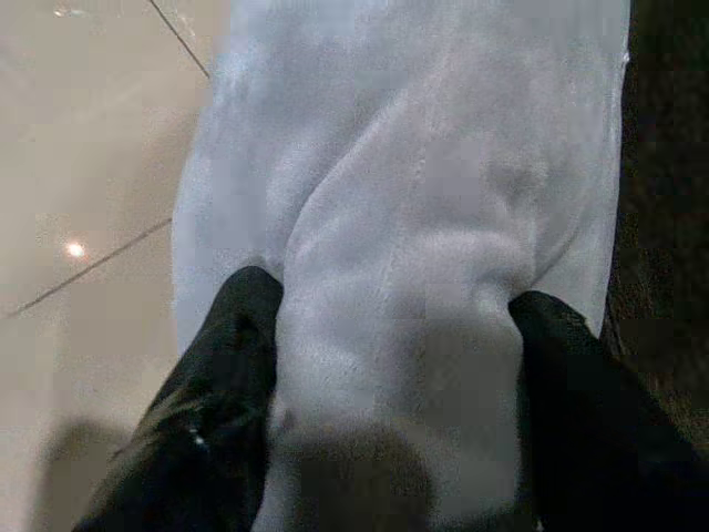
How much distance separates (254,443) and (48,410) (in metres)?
0.492

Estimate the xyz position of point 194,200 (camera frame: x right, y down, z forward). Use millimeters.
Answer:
(-43, -16, 119)

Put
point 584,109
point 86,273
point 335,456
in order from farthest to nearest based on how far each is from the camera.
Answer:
point 86,273 → point 584,109 → point 335,456

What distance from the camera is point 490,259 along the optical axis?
3.03 inches

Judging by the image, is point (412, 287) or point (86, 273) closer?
point (412, 287)

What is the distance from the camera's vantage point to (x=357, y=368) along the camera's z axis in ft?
0.221

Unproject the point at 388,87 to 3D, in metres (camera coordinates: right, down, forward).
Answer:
(0.006, -0.032, 0.083)

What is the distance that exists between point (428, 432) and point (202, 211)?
80 mm

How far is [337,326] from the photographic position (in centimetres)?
7.1

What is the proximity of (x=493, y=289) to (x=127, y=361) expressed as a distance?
1.516 ft

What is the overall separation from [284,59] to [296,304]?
55mm

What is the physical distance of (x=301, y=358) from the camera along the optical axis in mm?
71

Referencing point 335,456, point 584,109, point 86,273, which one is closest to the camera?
point 335,456

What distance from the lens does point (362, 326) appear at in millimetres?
70

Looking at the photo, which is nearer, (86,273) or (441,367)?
(441,367)

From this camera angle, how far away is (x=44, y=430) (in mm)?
439

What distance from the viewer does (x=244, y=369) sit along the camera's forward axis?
2.69 inches

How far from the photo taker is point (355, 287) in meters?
0.073

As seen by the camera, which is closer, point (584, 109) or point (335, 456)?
point (335, 456)

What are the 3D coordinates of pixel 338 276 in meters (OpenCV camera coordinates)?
(-0.003, 0.002, 0.075)

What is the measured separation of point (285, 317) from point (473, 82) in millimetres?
54

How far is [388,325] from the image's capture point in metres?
0.069
